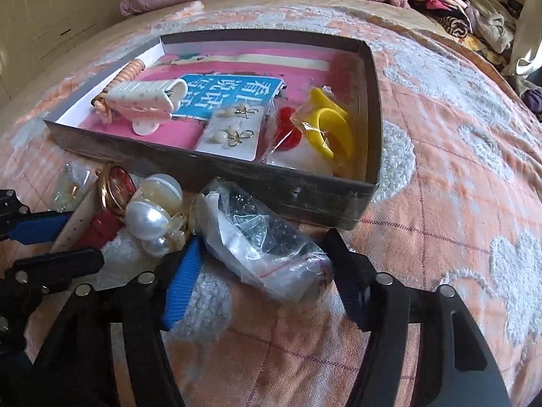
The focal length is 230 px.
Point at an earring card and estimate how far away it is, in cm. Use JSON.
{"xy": [229, 134], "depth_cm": 15.0}
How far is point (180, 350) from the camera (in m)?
0.084
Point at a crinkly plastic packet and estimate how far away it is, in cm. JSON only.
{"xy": [263, 244], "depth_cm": 9.6}
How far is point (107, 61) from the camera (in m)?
0.352
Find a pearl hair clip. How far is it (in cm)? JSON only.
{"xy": [154, 214], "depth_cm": 9.5}
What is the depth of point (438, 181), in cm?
12.5
